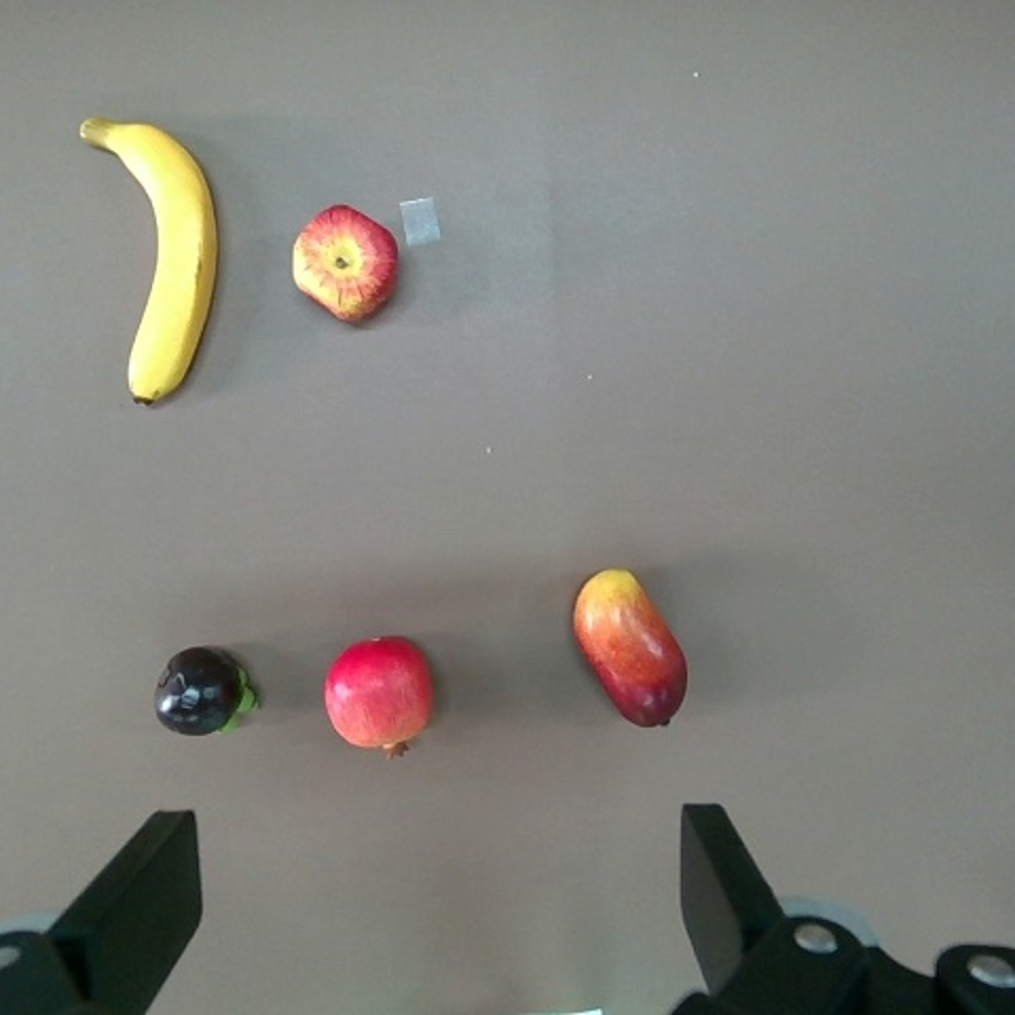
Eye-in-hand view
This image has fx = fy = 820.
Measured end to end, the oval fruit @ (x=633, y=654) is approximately 113 mm.
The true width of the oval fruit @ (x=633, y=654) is 59 mm.
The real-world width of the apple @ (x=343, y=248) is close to 66 mm.
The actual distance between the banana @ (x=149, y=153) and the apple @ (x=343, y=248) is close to 148 mm.
